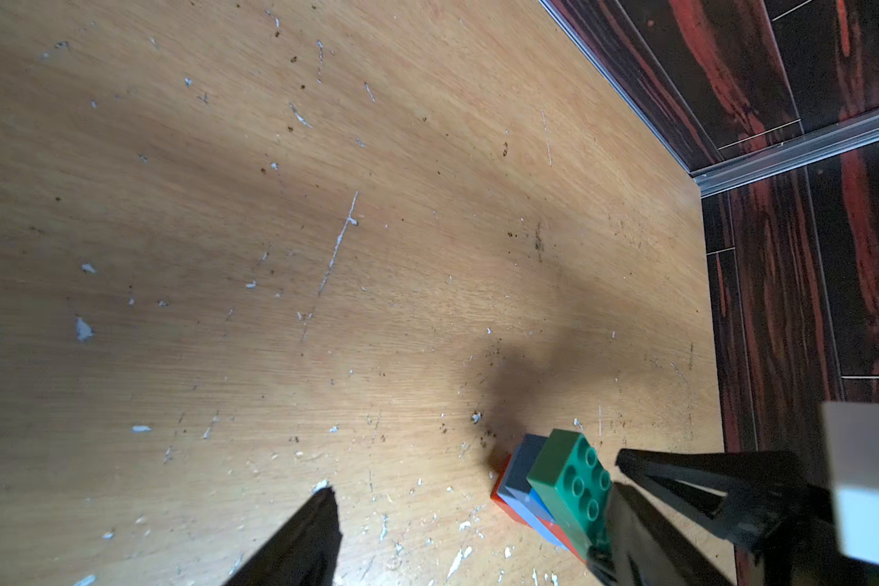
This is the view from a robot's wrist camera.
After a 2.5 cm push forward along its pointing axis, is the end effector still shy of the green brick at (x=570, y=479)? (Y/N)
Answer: Y
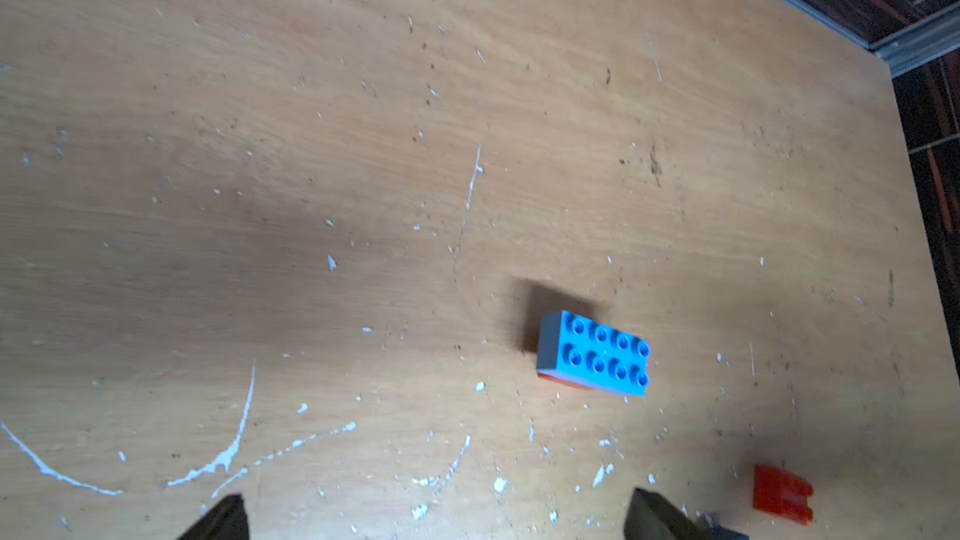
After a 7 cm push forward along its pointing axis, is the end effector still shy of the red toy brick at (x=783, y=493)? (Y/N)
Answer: Y
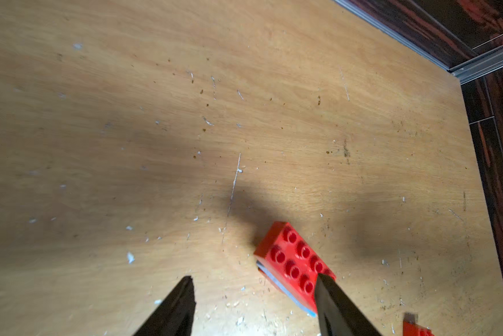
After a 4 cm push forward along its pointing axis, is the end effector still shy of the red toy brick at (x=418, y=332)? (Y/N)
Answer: Y
